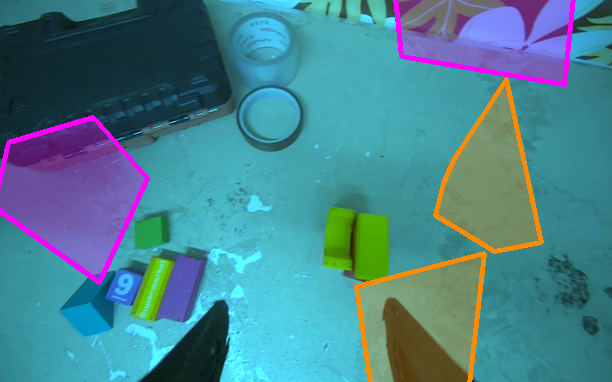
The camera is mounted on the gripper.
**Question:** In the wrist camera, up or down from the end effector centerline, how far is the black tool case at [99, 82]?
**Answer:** Up 3.1 inches.

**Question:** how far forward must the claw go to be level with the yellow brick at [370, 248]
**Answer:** 3.8 inches.

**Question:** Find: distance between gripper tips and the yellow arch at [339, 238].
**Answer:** 5.8 inches.

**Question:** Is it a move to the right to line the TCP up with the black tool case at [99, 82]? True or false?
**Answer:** False.

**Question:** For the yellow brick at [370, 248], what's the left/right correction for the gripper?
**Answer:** Right 2.5 inches.

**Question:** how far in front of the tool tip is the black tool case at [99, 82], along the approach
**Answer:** 8.8 inches.

